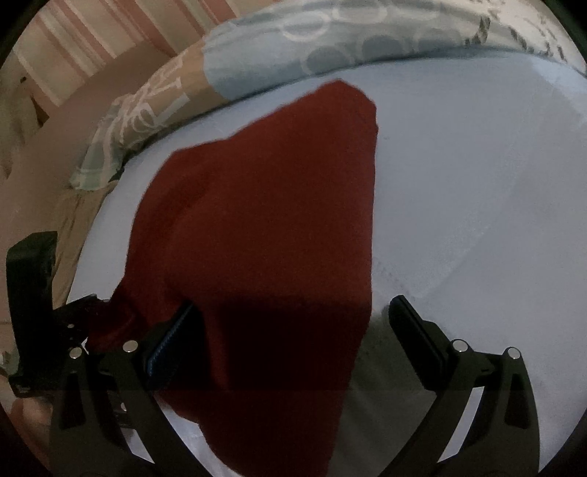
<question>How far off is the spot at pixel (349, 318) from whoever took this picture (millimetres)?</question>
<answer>108</answer>
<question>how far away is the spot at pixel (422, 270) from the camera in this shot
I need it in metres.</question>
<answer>0.126</answer>
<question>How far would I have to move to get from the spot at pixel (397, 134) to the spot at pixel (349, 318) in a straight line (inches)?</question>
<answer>7.0</answer>
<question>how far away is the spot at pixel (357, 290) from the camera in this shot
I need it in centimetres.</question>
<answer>11.3</answer>
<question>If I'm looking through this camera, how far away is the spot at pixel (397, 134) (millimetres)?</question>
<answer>189</answer>
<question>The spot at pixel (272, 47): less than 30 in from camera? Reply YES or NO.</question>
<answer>YES</answer>
